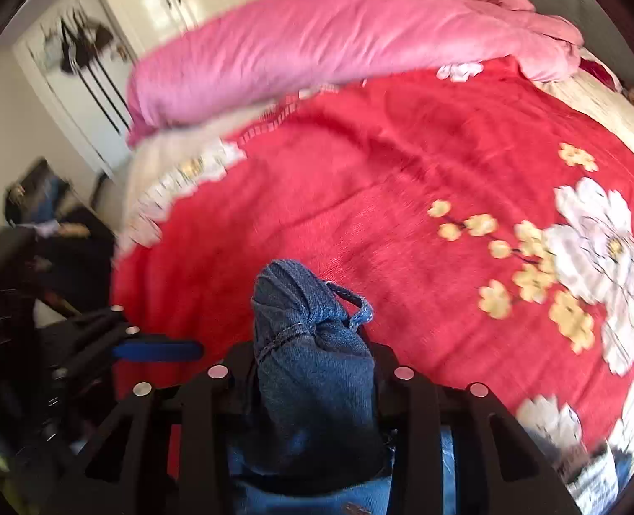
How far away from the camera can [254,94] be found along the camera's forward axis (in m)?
0.348

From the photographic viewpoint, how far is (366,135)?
9.10 inches

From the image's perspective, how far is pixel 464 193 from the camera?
0.169 m

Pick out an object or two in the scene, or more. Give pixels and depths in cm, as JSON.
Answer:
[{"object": "red blanket", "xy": [355, 185], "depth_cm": 20.3}, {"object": "rolled pink duvet", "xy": [313, 55], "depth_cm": 29.3}]

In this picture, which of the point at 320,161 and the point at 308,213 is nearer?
the point at 308,213

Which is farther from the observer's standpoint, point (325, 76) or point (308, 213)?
point (325, 76)

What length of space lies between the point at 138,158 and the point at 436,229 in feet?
1.747

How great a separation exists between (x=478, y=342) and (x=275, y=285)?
0.370ft

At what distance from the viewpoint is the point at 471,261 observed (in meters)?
0.143

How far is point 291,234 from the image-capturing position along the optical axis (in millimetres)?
182

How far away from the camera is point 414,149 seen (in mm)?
203

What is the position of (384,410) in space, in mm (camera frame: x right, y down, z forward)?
(21, 46, 66)

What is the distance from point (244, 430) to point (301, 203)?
0.545ft

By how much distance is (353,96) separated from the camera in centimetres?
25.8

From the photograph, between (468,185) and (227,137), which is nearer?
(468,185)

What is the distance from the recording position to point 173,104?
1.076 ft

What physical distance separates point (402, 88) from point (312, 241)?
0.714ft

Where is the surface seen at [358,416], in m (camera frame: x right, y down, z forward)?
(0.013, 0.049, 0.068)
